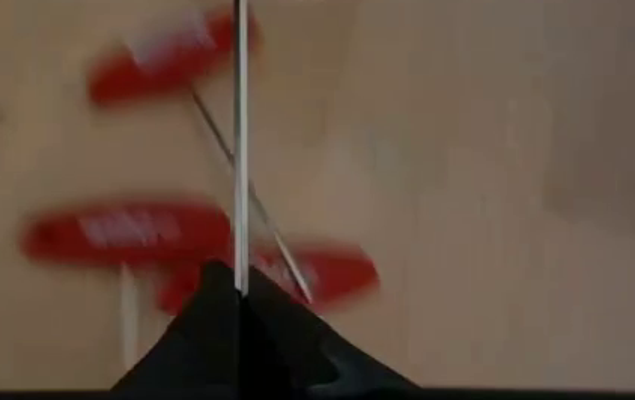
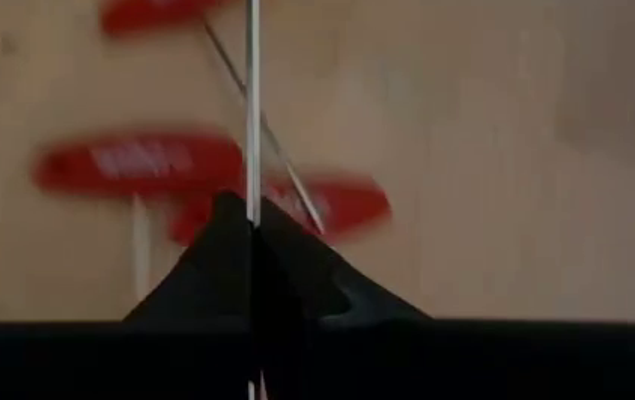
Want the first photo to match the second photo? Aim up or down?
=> down
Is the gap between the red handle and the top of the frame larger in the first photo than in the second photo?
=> yes
